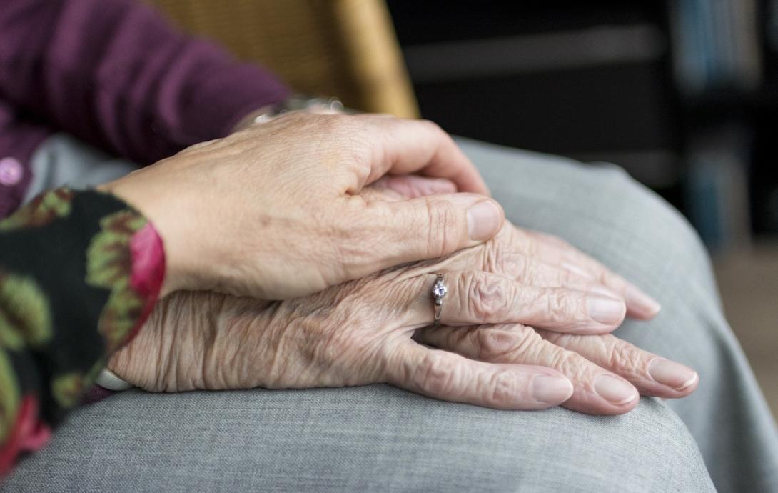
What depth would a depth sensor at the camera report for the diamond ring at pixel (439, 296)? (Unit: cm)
42.1
